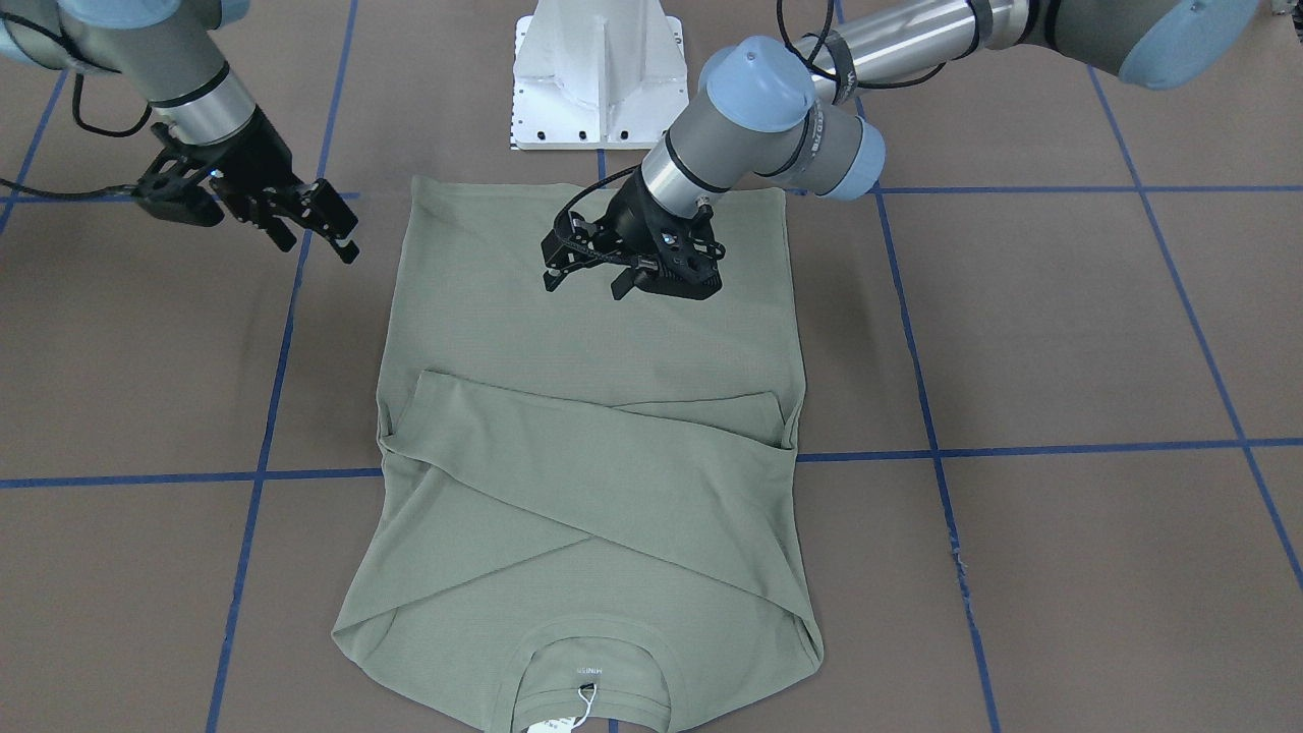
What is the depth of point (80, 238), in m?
0.92
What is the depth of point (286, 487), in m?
0.81
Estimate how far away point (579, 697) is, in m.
0.72
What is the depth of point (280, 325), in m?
0.89
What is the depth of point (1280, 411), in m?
0.91
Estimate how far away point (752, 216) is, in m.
0.99
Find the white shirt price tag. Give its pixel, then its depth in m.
(557, 724), 0.714 m
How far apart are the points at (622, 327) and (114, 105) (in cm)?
82.3
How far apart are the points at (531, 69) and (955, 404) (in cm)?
76.6
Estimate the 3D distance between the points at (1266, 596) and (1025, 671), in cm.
31.3
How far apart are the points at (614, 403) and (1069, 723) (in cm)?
60.0
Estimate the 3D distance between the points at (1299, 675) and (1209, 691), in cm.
10.8
